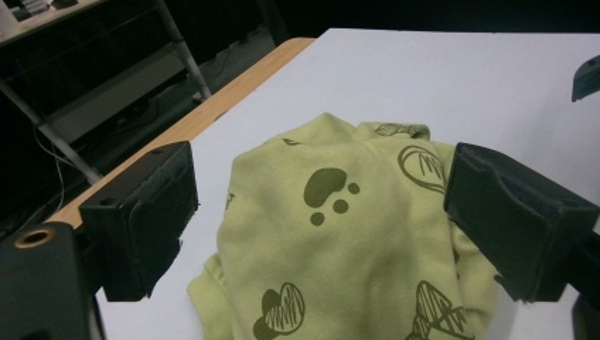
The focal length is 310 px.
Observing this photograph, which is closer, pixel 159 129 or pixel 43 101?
pixel 43 101

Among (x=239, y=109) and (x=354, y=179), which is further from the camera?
(x=239, y=109)

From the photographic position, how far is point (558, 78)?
0.30m

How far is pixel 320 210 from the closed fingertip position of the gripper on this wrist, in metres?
0.04

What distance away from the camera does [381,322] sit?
134 millimetres

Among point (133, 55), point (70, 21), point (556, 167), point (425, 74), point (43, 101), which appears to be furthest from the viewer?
point (133, 55)

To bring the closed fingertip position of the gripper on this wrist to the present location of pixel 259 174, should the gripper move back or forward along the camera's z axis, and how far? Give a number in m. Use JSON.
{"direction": "forward", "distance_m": 0.053}

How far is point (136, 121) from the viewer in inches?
77.31

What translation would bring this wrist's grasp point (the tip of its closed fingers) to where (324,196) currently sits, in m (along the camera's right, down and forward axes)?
(0.002, 0.011, 0.040)

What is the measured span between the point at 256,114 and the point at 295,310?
11.43 inches

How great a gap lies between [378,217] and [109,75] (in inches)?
73.23

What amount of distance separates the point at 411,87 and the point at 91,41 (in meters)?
1.71

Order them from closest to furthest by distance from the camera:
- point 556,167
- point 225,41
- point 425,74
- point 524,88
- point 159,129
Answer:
point 556,167 < point 524,88 < point 425,74 < point 159,129 < point 225,41

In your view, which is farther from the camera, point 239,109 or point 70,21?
point 70,21

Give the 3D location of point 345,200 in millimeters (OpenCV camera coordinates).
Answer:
(22, 15, 150)

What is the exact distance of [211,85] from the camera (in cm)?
201.8

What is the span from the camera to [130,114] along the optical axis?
1.97 metres

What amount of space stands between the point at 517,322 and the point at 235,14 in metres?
2.47

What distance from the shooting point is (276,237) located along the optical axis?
0.513 ft

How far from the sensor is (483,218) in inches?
3.25

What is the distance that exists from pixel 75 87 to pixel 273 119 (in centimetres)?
158.8

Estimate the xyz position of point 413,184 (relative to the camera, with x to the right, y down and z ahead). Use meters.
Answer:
(0.063, 0.008, 0.170)

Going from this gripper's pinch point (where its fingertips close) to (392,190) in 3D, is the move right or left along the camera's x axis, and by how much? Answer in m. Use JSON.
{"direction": "right", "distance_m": 0.039}

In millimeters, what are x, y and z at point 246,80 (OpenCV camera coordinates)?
(-89, -151, 513)

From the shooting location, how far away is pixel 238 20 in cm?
227.1

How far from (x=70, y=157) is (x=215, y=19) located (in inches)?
52.42

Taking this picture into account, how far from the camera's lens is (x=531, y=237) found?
0.222ft
